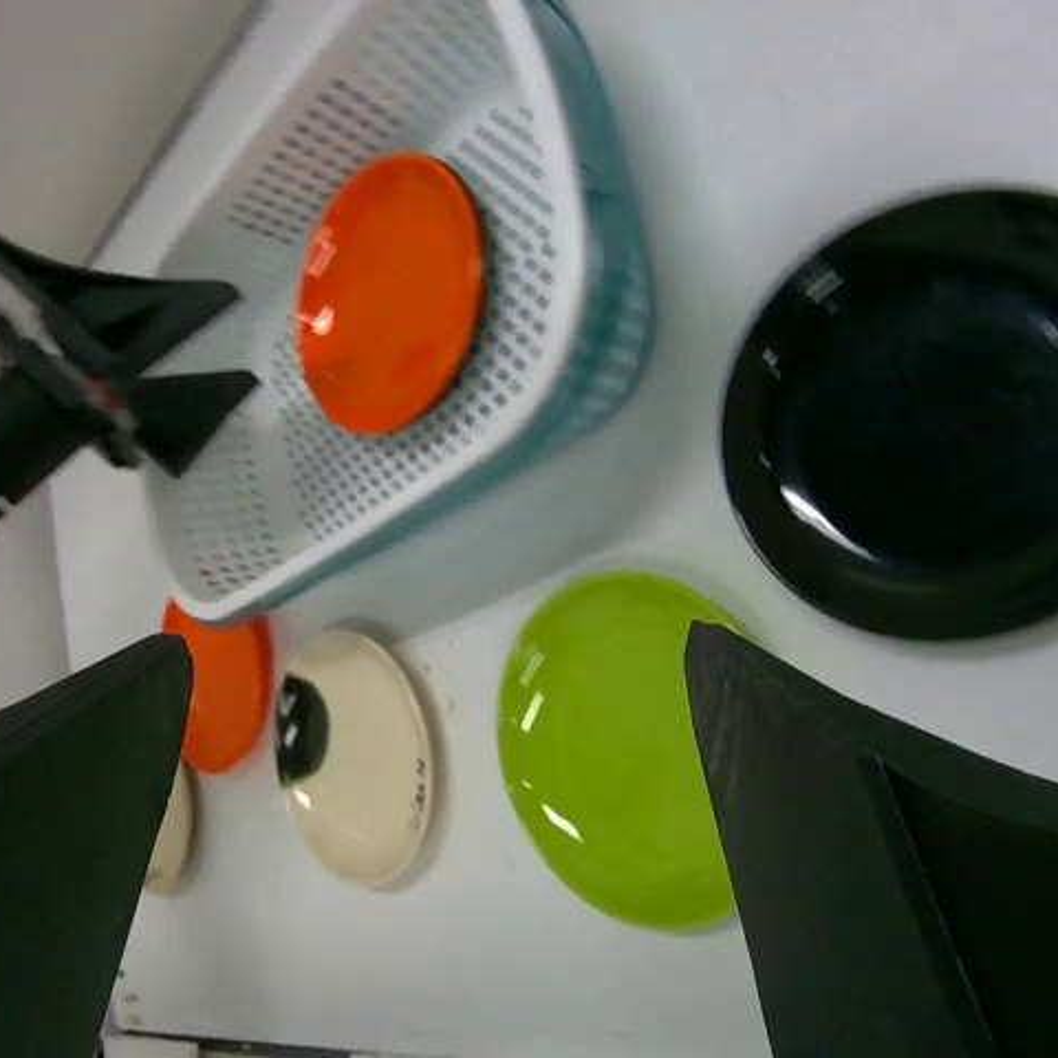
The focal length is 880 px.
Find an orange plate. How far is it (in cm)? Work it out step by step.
Pixel: (391, 285)
Endpoints: (363, 433), (419, 155)
Size in the image = √((419 − 363)² + (433 − 155)²) = 284 px
Actual size ≈ 14.8 cm
Distance from the camera = focal length × actual size / size in the image = 880 × 14.8 / 284 = 45.9 cm
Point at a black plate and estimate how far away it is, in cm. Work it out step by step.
Pixel: (944, 419)
Endpoints: (945, 195), (945, 638)
Size in the image = 638 − 195 = 443 px
Actual size ≈ 14.5 cm
Distance from the camera = focal length × actual size / size in the image = 880 × 14.5 / 443 = 28.8 cm
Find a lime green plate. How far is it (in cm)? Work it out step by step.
Pixel: (602, 770)
Endpoints: (615, 915), (617, 573)
Size in the image = √((617 − 615)² + (915 − 573)²) = 342 px
Actual size ≈ 15.0 cm
Distance from the camera = focal length × actual size / size in the image = 880 × 15.0 / 342 = 38.6 cm
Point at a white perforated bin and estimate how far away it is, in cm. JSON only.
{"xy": [486, 87], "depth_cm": 44.0}
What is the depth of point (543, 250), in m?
0.420
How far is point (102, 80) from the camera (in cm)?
68.8
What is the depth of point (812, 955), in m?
0.097
